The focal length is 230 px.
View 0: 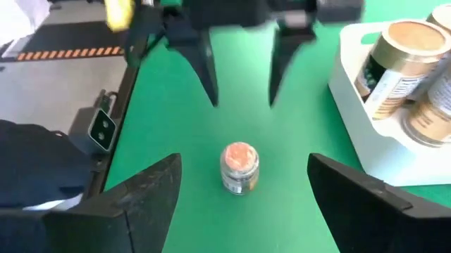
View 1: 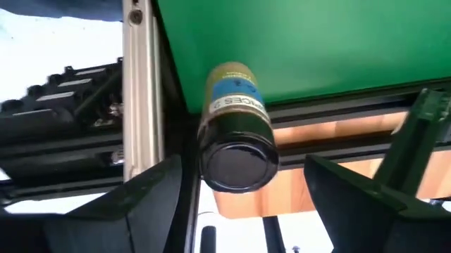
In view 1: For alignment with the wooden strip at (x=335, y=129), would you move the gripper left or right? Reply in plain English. The side of the gripper that the wooden strip at (x=335, y=129) is on is the right.
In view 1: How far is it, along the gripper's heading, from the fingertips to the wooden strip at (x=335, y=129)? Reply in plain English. Depth-wise, along the approach, the wooden strip at (x=335, y=129) lies in front of the fingers by 12.1 centimeters.
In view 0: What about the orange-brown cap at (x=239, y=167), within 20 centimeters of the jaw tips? yes
